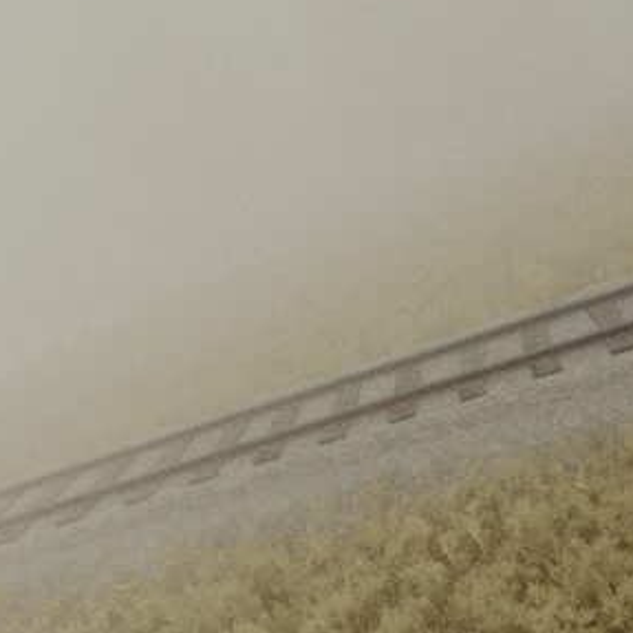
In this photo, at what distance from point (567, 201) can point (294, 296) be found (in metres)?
9.25

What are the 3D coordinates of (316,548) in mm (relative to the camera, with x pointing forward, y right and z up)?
(7822, 8, -2654)

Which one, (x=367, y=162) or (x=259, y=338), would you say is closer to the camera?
(x=259, y=338)

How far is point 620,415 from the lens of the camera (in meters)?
7.93

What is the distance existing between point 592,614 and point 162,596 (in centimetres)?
543

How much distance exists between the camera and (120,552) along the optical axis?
10.00 m

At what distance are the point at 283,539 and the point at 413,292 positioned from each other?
10350mm

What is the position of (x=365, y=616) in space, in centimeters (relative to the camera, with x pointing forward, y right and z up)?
(695, 50, -312)

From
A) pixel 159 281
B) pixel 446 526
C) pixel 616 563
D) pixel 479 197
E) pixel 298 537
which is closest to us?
pixel 616 563

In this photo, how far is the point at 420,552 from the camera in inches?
296

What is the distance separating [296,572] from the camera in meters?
7.85

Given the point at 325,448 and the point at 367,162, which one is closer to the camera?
the point at 325,448

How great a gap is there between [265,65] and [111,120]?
22.3 meters

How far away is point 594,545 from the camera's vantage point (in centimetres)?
628

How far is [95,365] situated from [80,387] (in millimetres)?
2960

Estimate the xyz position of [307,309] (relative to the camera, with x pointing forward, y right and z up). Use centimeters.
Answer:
(2081, -16, 8)

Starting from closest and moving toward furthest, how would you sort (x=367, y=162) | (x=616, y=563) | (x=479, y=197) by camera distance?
(x=616, y=563) < (x=479, y=197) < (x=367, y=162)

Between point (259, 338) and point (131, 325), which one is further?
point (131, 325)
